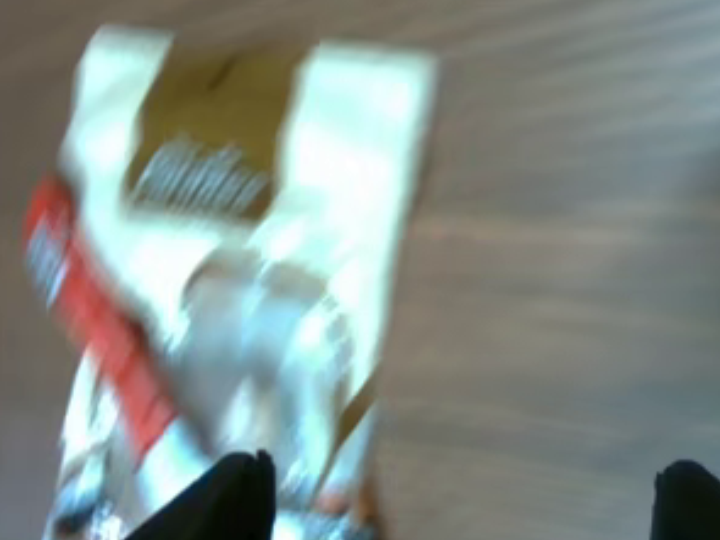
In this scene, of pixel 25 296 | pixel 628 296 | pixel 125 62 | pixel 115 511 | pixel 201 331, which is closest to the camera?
pixel 628 296

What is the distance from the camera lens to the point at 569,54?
8.88 inches

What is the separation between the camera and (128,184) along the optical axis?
309mm

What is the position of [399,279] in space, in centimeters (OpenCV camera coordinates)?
(1.4, 0.3, 27.6)

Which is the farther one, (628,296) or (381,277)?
(381,277)

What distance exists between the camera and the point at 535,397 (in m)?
0.26

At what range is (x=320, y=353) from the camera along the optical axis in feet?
0.93

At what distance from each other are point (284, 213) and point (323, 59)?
0.05 m

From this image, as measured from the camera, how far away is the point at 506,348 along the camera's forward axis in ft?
0.85

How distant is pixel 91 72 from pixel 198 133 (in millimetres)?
74

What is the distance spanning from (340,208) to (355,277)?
0.077ft

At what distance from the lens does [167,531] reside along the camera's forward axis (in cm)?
7.7

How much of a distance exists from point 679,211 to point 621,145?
2.6cm

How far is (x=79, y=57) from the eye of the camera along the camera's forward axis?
337 millimetres

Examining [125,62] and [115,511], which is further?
[115,511]

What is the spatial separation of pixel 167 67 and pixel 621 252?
18.3 centimetres

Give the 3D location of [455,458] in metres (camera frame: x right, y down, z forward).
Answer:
(0.034, 0.065, 0.280)

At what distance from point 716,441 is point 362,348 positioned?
0.12m

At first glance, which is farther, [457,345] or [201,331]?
[201,331]

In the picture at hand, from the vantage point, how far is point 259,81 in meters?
0.28

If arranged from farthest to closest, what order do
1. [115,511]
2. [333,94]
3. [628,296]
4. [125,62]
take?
[115,511]
[125,62]
[333,94]
[628,296]

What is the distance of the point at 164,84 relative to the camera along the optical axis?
303 mm

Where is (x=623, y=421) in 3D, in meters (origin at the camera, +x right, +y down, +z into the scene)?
(0.082, 0.047, 0.242)
